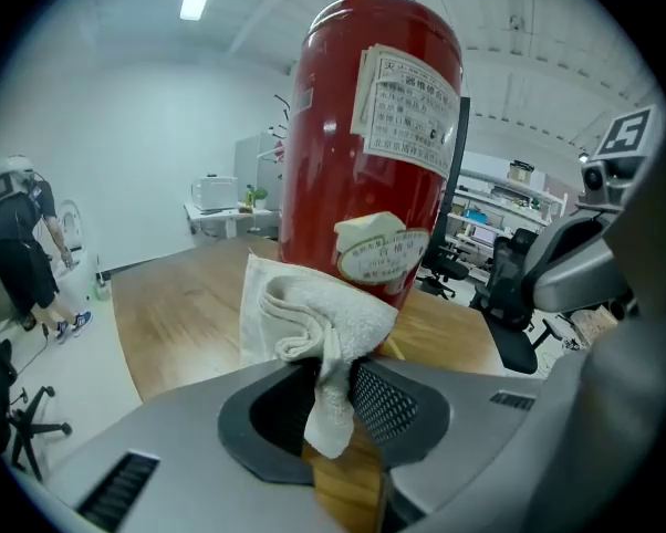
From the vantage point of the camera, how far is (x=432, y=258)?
179.7cm

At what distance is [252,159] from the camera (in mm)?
1481

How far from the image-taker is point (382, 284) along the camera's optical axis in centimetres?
9.8

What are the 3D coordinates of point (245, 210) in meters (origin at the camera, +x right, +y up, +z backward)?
(-0.666, 0.425, -1.144)

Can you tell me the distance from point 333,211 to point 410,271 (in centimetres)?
6.4

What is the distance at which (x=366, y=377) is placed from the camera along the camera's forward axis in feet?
0.255

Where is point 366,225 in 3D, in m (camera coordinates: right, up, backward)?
(0.016, 0.020, -0.079)

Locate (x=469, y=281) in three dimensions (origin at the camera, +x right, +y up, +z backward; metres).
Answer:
(2.492, -0.276, -2.562)

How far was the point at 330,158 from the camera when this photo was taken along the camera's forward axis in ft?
0.240

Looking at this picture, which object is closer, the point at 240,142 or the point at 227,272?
the point at 227,272

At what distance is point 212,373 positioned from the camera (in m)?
0.183

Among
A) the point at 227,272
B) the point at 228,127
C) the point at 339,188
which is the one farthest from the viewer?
the point at 228,127

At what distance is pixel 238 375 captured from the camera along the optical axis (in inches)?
2.59

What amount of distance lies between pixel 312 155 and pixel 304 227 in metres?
0.039

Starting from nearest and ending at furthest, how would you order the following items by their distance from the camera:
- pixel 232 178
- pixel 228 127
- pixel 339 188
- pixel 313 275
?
pixel 339 188, pixel 313 275, pixel 232 178, pixel 228 127

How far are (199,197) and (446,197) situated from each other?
1.629m

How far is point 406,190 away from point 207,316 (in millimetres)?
369

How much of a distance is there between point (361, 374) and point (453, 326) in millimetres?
402

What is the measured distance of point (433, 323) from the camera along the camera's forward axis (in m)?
0.359

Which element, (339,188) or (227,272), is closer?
(339,188)

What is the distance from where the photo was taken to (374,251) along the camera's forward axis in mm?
86

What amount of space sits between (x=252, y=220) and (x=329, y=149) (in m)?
1.908

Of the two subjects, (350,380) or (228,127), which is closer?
(350,380)
